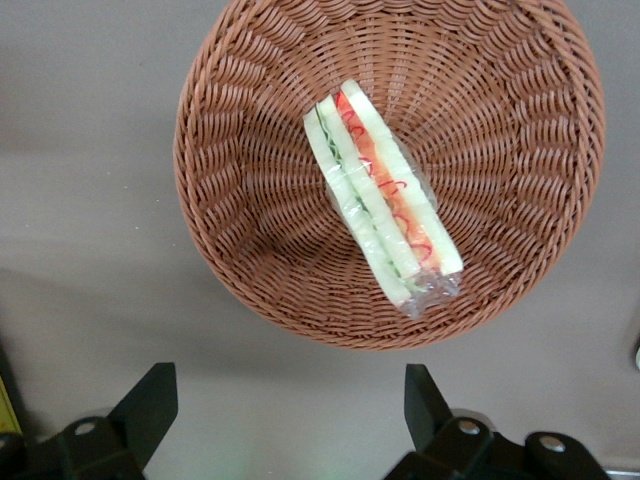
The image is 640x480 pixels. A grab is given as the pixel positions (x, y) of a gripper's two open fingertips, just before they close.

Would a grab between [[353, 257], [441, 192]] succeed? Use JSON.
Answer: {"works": true}

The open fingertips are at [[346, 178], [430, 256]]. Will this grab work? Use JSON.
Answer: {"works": false, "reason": "finger_hits_object"}

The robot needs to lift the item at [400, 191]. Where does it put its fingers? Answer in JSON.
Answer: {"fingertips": [[343, 253], [441, 181]]}

